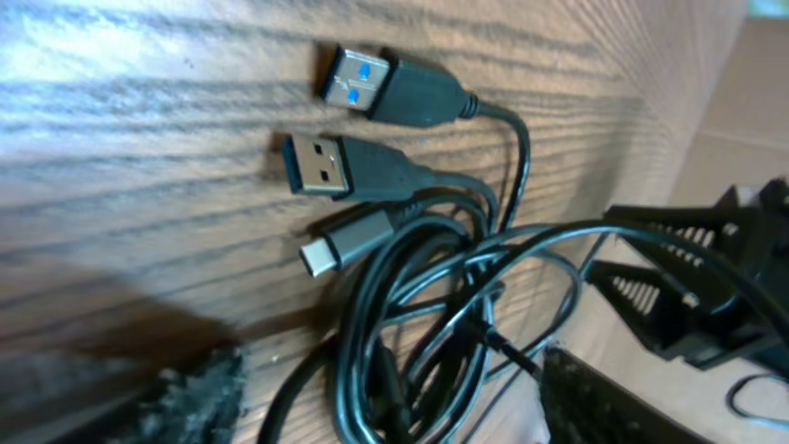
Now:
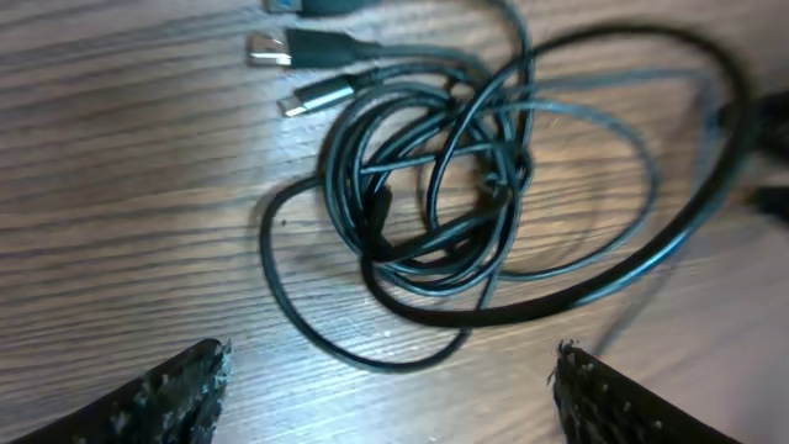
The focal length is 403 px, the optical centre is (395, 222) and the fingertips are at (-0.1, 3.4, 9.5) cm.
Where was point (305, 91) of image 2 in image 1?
[336, 230]
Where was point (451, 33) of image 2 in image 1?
[472, 155]
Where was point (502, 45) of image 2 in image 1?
[503, 171]
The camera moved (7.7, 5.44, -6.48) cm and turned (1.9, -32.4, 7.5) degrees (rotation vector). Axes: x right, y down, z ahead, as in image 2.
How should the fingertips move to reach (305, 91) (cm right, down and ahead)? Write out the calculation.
Same point in image 1: (336, 230)
Lens distortion: small
Without the rotation = (336, 230) rotated by (-1.9, 32.4, -7.5) degrees = (577, 237)
Disparity in x = 577 − 305 = 272 px
Pixels from centre = 577 − 395 = 182 px
Depth = (focal length × move right − pixels from centre × move ahead) ÷ disparity = (403 × 7.7 − 182 × (-6.48)) ÷ 272 = (3103.1 − (-1179.36)) ÷ 272 = 4282.46 ÷ 272 = 15.7 cm
Right of the camera = (x − centre x) × depth ÷ focal length = (305 − 395) × 15.7 ÷ 403 = -3.5 cm
Down from the camera = (y − centre y) × depth ÷ focal length = (91 − 222) × 15.7 ÷ 403 = -5.1 cm
From the fingertips = (right, down, depth) − fingertips = (-3.5, -5.1, 15.7) − (-0.1, 3.4, 9.5) = (-3.4, -8.5, 6.2) cm
Between the fingers? no
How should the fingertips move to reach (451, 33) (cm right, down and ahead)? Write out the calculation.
Same point in image 1: (472, 155)
Lens distortion: small
Without the rotation = (472, 155) rotated by (-1.9, 32.4, -7.5) degrees = (757, 118)
Disparity in x = 757 − 451 = 306 px
Pixels from centre = 757 − 395 = 362 px
Depth = (focal length × move right − pixels from centre × move ahead) ÷ disparity = (403 × 7.7 − 362 × (-6.48)) ÷ 306 = (3103.1 − (-2345.76)) ÷ 306 = 5448.86 ÷ 306 = 17.8 cm
Right of the camera = (x − centre x) × depth ÷ focal length = (451 − 395) × 17.8 ÷ 403 = 2.5 cm
Down from the camera = (y − centre y) × depth ÷ focal length = (33 − 222) × 17.8 ÷ 403 = -8.3 cm
From the fingertips = (right, down, depth) − fingertips = (2.5, -8.3, 17.8) − (-0.1, 3.4, 9.5) = (2.6, -11.7, 8.3) cm
Between the fingers? no
